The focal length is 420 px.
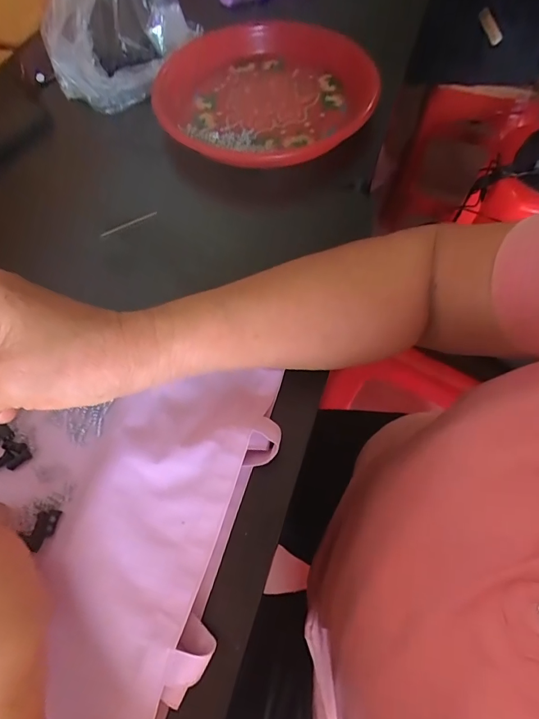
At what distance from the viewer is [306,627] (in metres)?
0.385

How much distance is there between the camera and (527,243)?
234 millimetres

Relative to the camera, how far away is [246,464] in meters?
0.285

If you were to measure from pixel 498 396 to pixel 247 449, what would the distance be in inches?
6.65

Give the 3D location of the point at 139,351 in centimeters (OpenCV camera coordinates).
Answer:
(-6.9, -0.4, 22.2)

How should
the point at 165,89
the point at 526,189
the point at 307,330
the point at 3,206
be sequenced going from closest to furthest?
the point at 307,330 → the point at 165,89 → the point at 3,206 → the point at 526,189

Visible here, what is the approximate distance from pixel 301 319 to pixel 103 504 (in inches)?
6.95

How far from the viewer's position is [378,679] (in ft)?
0.827

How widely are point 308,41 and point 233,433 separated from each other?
442mm

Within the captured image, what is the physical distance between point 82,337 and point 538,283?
0.786ft

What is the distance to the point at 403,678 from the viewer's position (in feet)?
0.762

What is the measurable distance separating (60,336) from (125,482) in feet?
0.397

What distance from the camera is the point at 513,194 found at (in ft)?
2.666

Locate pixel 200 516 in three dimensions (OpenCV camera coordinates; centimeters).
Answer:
(-4.4, 10.0, 26.8)

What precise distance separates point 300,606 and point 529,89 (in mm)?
1142

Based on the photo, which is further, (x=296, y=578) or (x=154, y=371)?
(x=296, y=578)

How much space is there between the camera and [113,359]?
0.215 m

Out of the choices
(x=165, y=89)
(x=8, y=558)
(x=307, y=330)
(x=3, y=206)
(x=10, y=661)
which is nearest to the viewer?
(x=10, y=661)

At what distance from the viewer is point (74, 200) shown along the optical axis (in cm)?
55.8

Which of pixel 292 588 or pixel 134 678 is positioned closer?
pixel 134 678

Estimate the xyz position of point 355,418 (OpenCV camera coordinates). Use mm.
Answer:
(110, 76, 540)

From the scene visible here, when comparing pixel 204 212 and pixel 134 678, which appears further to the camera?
pixel 204 212

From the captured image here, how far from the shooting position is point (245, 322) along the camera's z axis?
0.843 ft
